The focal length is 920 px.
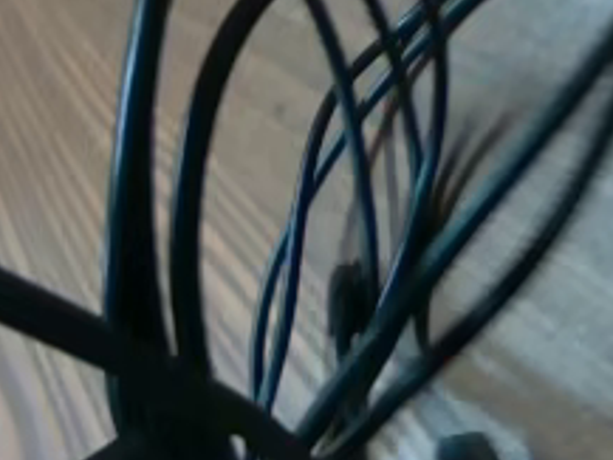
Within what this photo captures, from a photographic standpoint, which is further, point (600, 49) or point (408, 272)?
point (408, 272)

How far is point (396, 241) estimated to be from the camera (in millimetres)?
211

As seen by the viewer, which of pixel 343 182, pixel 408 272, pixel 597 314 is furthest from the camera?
pixel 343 182

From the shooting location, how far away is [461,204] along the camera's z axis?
19.6 centimetres

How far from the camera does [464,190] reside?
19.6cm

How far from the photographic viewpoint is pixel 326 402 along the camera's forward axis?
0.705 feet

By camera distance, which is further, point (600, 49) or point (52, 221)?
point (52, 221)

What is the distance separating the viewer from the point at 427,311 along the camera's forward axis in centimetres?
19.9

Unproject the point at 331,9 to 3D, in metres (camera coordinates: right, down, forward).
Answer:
(0.007, -0.059, 0.245)

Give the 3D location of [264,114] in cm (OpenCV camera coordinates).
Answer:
(-1.1, -3.3, 26.2)

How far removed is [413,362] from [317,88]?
0.082m

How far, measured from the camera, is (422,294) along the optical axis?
199 millimetres

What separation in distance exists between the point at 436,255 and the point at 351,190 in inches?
1.39

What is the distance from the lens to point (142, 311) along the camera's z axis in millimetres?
95

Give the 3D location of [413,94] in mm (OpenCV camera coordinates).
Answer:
(25, -32, 214)

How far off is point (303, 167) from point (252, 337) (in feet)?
0.151

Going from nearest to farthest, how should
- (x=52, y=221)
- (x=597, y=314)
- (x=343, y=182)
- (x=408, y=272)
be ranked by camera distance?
(x=597, y=314)
(x=408, y=272)
(x=343, y=182)
(x=52, y=221)

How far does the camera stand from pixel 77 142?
0.351 meters

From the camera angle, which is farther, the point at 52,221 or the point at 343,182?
the point at 52,221

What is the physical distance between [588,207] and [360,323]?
0.217ft

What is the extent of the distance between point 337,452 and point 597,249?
7.8 centimetres

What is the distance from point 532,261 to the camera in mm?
179

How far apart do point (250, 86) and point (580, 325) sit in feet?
0.444
